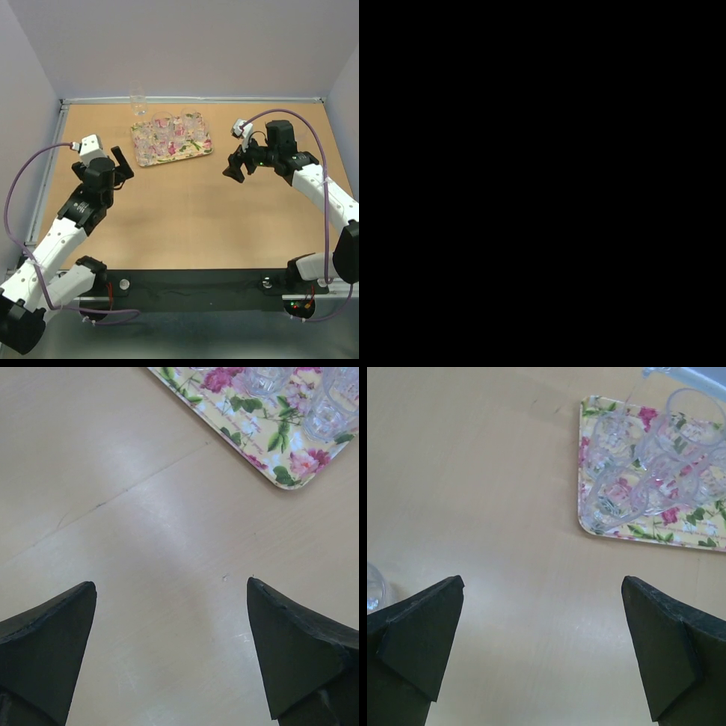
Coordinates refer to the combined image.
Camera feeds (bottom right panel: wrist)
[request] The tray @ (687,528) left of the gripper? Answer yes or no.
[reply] no
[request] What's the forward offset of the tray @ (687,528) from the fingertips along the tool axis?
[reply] 20.1 centimetres
